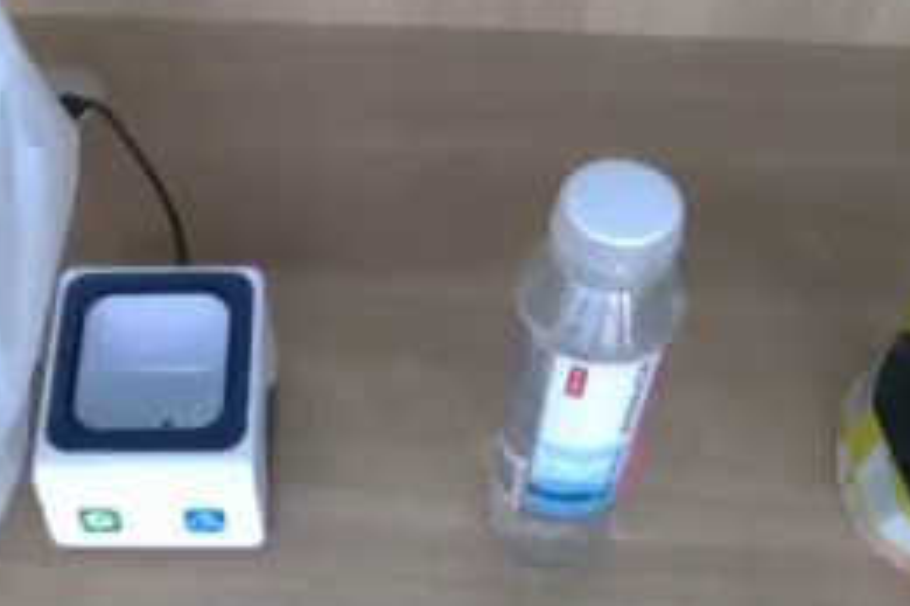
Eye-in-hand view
need width of the bottle
=> about 4.3 cm
Could you tell me the width of the white cap?
=> about 3.8 cm
